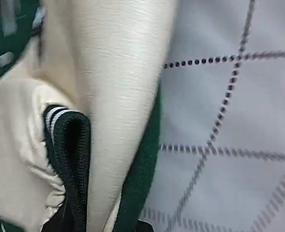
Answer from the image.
Looking through the camera, pixel (255, 126) is about 9.1 centimeters away.
From the viewpoint of this photo, pixel (238, 19) is 8.7 centimeters away.
The distance of pixel (255, 126) from pixel (280, 6) is about 4.6 centimeters.
